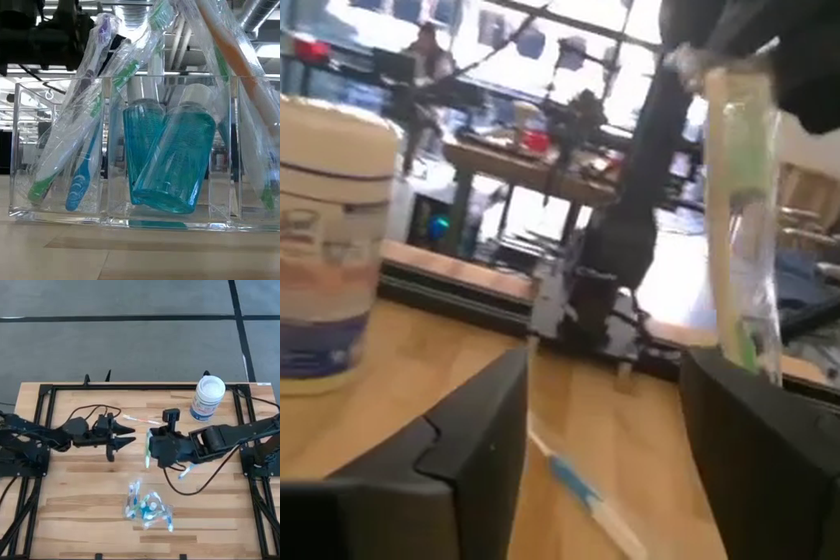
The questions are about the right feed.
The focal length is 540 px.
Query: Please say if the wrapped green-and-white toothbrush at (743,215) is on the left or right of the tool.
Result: Right.
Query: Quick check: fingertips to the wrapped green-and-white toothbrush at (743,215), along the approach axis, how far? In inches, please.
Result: 1.4 inches.
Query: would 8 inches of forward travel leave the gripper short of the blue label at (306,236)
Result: yes
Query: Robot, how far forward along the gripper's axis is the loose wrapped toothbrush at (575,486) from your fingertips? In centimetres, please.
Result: Something like 22.2 centimetres.
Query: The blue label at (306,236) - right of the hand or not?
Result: no
